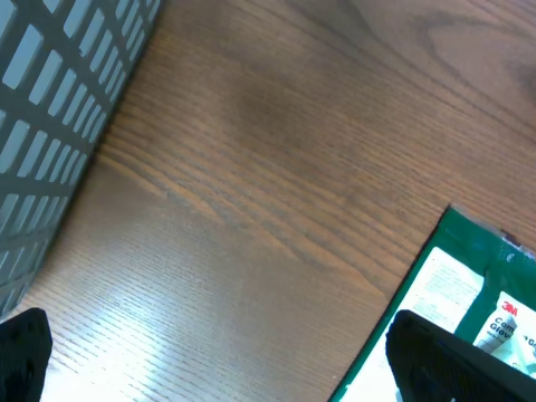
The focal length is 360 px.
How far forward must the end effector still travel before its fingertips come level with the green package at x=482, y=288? 18.5 centimeters
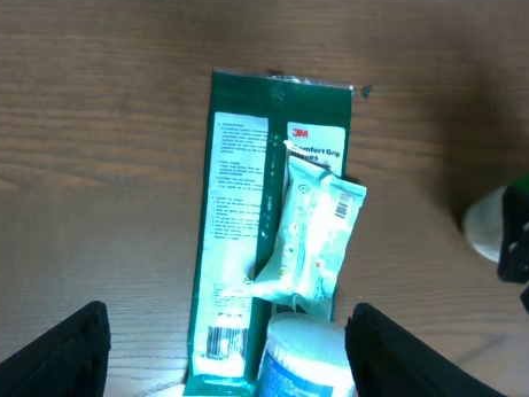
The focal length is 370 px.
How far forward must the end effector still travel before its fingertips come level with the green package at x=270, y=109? 28.5 centimeters
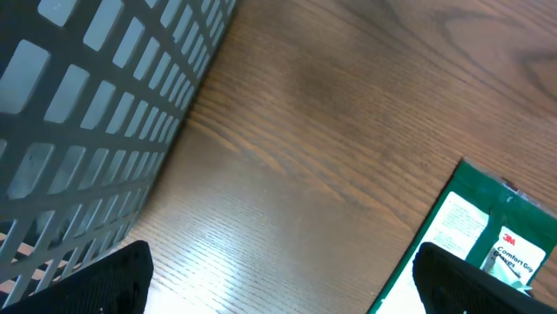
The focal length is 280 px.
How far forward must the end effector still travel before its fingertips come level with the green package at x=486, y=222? 18.4 centimeters
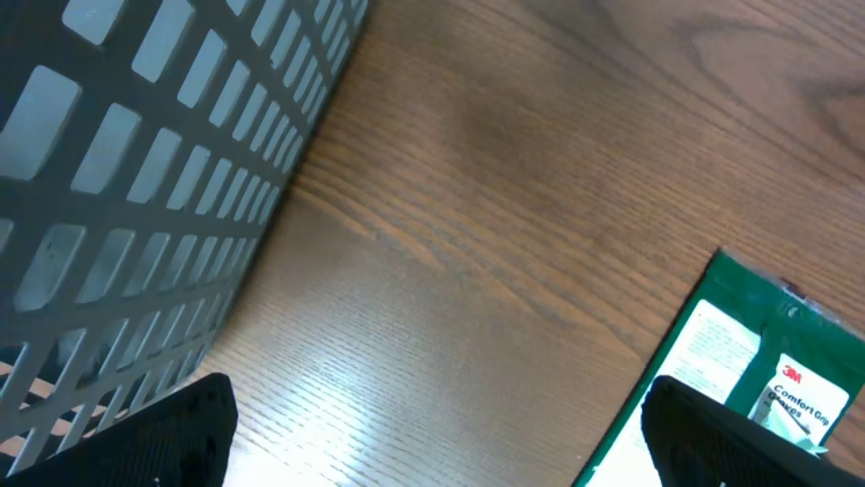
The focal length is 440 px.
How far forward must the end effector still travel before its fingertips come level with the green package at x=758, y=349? 18.5 centimeters
